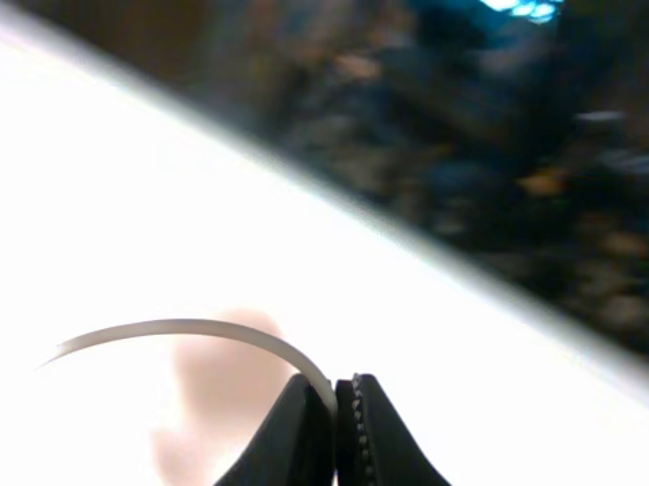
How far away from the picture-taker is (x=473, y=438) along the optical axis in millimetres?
248

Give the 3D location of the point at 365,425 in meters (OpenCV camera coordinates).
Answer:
(0.007, 0.030, 0.071)

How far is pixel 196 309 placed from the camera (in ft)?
0.811

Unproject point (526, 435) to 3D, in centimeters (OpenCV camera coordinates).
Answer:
(11.2, 10.7, 24.0)

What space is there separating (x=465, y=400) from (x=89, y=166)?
0.232m

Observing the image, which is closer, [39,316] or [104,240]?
[104,240]

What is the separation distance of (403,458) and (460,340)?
0.186 meters

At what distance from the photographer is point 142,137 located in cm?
23.2

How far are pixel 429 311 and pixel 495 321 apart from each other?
0.042 meters

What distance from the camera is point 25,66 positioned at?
0.740 feet

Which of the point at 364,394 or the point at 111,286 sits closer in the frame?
the point at 364,394

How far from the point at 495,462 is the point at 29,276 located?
296mm

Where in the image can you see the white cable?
[169,328]

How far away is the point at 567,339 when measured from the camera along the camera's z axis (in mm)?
259

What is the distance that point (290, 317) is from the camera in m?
0.237

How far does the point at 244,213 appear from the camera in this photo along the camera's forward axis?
22.9cm

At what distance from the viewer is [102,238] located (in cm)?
23.8

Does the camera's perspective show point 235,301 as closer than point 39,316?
Yes
